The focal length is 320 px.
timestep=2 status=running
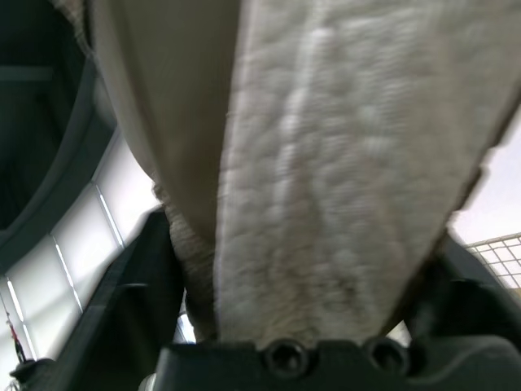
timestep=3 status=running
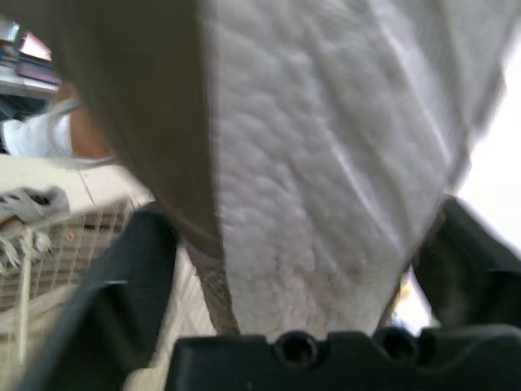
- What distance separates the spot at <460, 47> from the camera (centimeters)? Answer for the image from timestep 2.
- It's 6.2 cm away.
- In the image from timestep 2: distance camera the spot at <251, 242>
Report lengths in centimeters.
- About 6.2 cm.
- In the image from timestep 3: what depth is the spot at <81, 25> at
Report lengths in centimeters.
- Maybe 6.1 cm.
